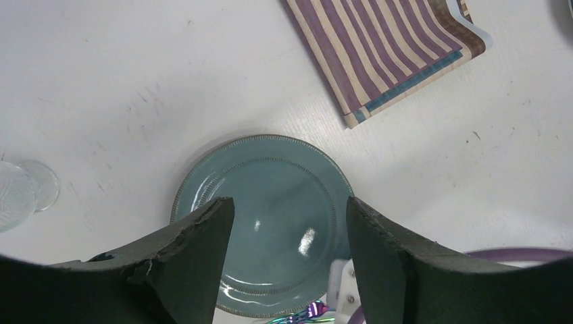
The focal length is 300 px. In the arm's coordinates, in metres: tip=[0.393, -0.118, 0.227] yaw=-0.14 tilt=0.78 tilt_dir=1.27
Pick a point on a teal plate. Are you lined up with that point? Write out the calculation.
Teal plate: at (283, 181)
Where the gripper would land if lowered straight down: (262, 170)
Offset right in the picture ≈ 0.025 m
Offset up in the picture ≈ -0.014 m
Picture right, in the arm's axes = (cos(yaw), sin(yaw)) = (cos(-0.14), sin(-0.14)) = (0.990, -0.140)
Picture up, in the arm's axes = (-sin(yaw), cos(yaw)) = (0.140, 0.990)
Move = offset right * picture right + offset up * picture up = 0.025 * (0.990, -0.140) + (-0.014) * (0.140, 0.990) = (0.023, -0.017) m
New position = tip + move = (0.393, -0.118) + (0.023, -0.017) = (0.416, -0.135) m
Length of the move = sqrt(0.023^2 + (-0.017)^2) = 0.029 m
Lined up (within 0.02 m)? 0.029 >= 0.02, so no
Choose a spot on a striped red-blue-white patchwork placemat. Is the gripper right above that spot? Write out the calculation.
Striped red-blue-white patchwork placemat: at (388, 44)
Where the gripper would land if lowered straight down: (262, 170)
Offset right in the picture ≈ 0.153 m
Offset up in the picture ≈ 0.155 m
Picture right, in the arm's axes = (cos(yaw), sin(yaw)) = (cos(-0.14), sin(-0.14)) = (0.990, -0.140)
Picture up, in the arm's axes = (-sin(yaw), cos(yaw)) = (0.140, 0.990)
Move = offset right * picture right + offset up * picture up = 0.153 * (0.990, -0.140) + 0.155 * (0.140, 0.990) = (0.173, 0.132) m
New position = tip + move = (0.393, -0.118) + (0.173, 0.132) = (0.566, 0.014) m
Length of the move = sqrt(0.173^2 + 0.132^2) = 0.218 m
Lined up (within 0.02 m)? 0.218 >= 0.02, so no
